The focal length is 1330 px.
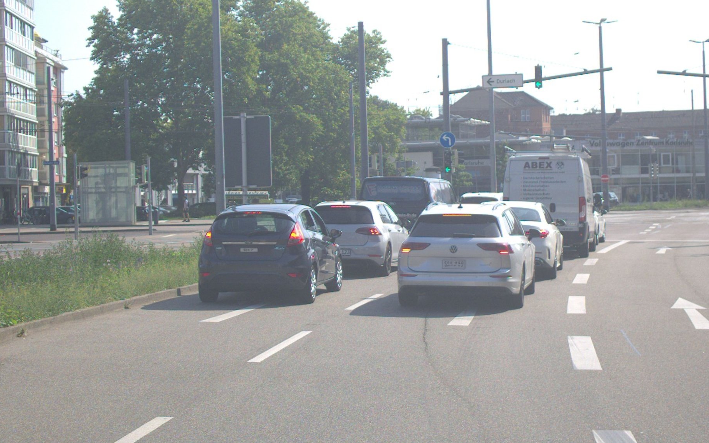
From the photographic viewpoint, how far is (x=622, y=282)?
2397 cm

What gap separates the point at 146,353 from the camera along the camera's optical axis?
42.4 ft

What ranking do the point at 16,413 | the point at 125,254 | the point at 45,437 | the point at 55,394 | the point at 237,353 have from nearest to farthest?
the point at 45,437 → the point at 16,413 → the point at 55,394 → the point at 237,353 → the point at 125,254

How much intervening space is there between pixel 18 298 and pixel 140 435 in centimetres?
697

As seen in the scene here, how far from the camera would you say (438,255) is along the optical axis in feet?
58.4

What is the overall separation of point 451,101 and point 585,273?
2345 cm

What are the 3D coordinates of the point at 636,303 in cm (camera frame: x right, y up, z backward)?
(412, -119, -1953)

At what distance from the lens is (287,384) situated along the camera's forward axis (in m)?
11.0

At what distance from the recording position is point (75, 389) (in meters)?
10.6

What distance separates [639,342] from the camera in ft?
47.1

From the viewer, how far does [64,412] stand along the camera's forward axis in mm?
9499

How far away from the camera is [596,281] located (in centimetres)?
2412

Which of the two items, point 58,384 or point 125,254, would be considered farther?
point 125,254

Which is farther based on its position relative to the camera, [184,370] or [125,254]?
[125,254]

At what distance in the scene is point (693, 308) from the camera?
18.6 metres

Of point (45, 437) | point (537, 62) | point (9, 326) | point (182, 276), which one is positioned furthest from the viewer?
point (537, 62)

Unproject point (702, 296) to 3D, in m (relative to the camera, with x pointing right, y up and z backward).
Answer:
(5.44, -1.16, -20.85)

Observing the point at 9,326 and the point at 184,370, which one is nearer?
the point at 184,370

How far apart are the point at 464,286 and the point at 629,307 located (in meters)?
2.71

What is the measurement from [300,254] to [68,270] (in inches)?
128

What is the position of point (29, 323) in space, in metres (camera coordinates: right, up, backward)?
(-3.61, -1.12, -14.83)

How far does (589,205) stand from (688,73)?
18010mm

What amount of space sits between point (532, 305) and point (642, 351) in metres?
4.83
